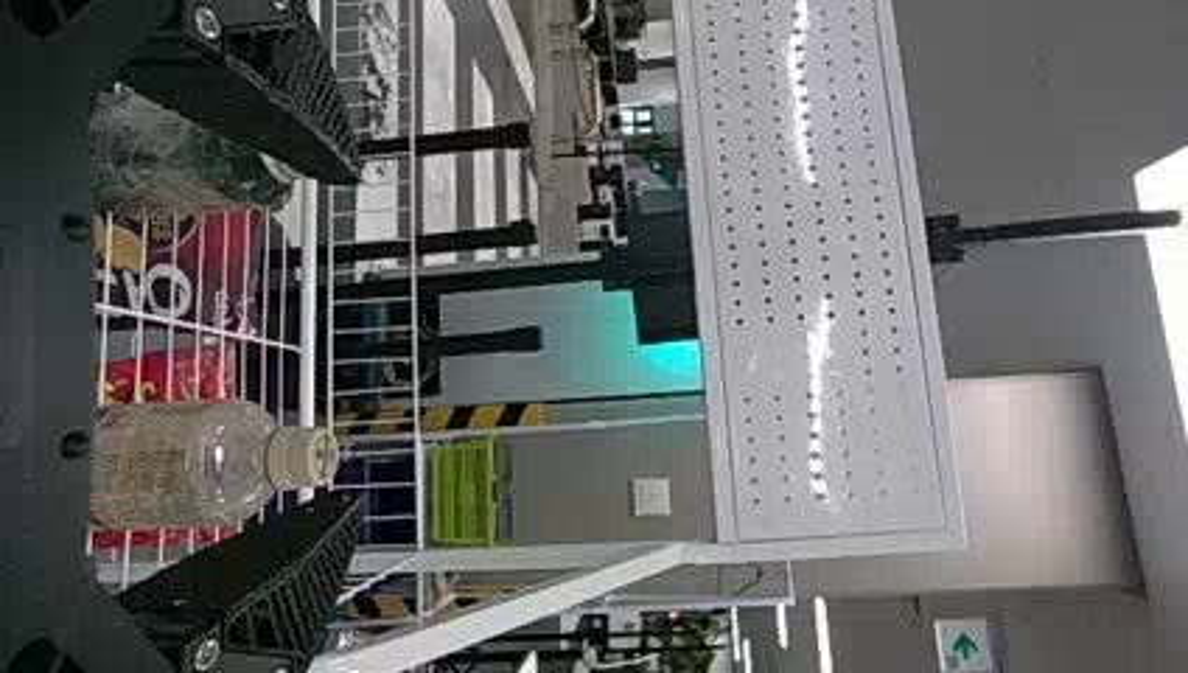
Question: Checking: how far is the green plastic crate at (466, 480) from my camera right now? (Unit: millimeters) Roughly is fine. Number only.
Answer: 1809

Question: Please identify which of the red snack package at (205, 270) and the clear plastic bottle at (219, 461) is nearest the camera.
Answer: clear plastic bottle

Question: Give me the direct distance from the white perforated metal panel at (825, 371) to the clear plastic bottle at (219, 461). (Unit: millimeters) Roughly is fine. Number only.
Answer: 411

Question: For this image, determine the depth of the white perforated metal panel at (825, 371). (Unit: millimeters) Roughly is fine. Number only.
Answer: 486

